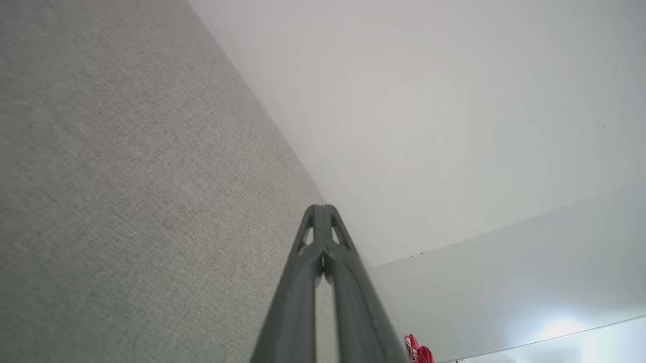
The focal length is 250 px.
How far into the scene is the spot at pixel (56, 339), counting from the camera in cm? Roughly is fine.
11 cm
Could you work out the distance between the spot at pixel (184, 88) and the spot at pixel (81, 129) in cm? Roughly is fine.
11 cm
Estimate the distance between the camera and the spot at pixel (88, 146). Report lengths in cm. Roughly is fine.
15 cm
From this vantage point, how far off is the spot at pixel (130, 82) in cm? Roughly is fine.
19 cm
which is nearer, the spot at pixel (81, 129) or the spot at pixel (218, 137)
the spot at pixel (81, 129)
What's the depth of the spot at pixel (184, 88) in this frame in cm? Roughly is fine.
24 cm
In this picture, how far from the camera is the spot at pixel (460, 57) in cm? Roughly is fine.
49 cm
Please determine how far apart the spot at pixel (88, 146) and the spot at pixel (56, 339) are. Report lengths in cm. Roughly is fine.
11 cm
